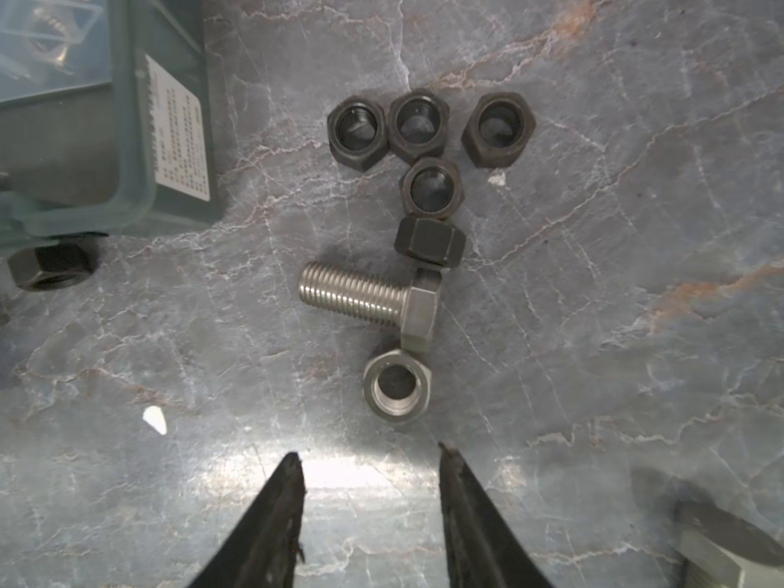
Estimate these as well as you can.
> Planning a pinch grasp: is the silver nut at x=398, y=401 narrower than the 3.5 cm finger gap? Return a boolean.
true
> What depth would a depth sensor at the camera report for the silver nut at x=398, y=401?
about 12.0 cm
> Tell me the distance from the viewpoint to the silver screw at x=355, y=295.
about 11.2 cm
